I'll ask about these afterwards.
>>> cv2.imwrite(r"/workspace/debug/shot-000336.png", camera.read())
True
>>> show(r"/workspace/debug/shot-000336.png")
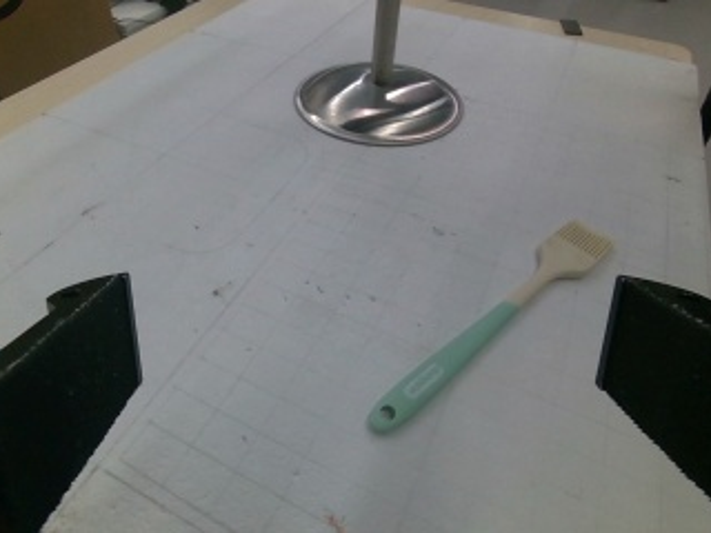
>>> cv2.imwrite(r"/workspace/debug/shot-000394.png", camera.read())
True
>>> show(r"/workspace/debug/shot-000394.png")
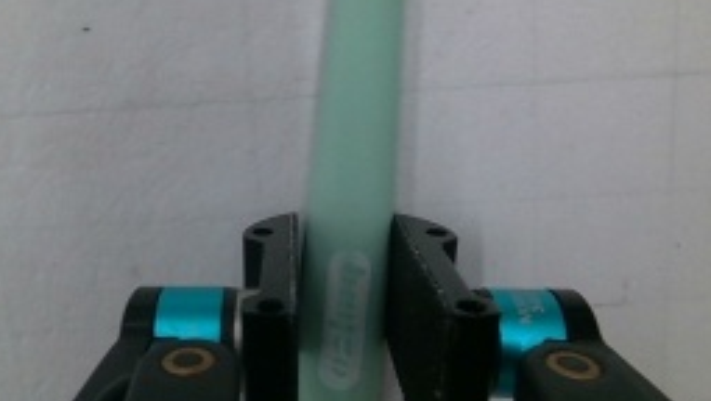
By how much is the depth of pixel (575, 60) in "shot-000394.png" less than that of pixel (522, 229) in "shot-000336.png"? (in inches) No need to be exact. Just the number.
9
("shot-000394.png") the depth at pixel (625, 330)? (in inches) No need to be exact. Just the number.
5
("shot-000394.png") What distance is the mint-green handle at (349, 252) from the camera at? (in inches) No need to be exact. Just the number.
4
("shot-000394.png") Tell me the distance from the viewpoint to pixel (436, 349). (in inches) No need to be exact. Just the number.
3
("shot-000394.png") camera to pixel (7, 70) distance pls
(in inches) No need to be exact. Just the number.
4
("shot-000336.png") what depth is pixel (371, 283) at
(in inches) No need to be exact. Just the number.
11
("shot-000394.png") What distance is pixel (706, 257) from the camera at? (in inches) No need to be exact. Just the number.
5
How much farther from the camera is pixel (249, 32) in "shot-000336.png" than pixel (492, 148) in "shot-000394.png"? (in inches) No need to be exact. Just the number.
16
